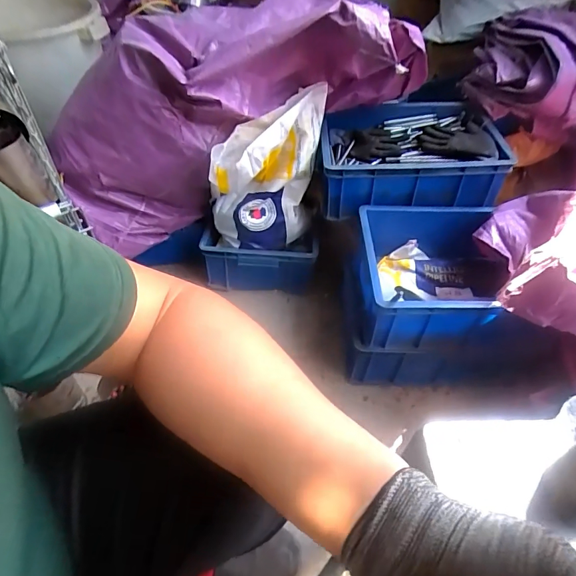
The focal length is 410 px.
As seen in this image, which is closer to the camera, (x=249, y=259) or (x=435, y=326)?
(x=435, y=326)

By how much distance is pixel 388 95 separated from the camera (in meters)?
0.953

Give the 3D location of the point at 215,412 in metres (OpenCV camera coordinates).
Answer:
(-0.052, 0.090, 0.299)

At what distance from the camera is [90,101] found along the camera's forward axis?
0.853 m

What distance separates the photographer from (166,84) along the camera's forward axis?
0.783 meters

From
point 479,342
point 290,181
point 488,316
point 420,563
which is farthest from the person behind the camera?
point 290,181

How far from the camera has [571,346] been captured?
74.8 centimetres

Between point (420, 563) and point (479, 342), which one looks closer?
point (420, 563)

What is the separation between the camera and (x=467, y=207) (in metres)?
0.938

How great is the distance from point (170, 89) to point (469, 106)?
0.731m

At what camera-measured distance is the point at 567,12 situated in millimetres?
1075

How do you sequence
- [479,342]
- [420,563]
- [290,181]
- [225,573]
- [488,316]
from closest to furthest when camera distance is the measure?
[420,563], [225,573], [488,316], [479,342], [290,181]

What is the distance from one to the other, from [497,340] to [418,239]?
0.941 feet

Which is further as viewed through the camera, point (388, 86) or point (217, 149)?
point (388, 86)

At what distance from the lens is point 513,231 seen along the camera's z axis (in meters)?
0.798

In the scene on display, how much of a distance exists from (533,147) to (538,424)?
2.821 ft

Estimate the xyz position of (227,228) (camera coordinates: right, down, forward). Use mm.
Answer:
(-149, -147, 1023)

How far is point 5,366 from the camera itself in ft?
0.801

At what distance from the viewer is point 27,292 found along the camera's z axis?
24.4 centimetres

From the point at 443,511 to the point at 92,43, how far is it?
140.3cm

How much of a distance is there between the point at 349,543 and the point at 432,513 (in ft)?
0.174

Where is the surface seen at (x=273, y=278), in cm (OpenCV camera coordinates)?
(-3.8, -2.6, 110.3)

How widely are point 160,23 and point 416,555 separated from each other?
0.965 meters
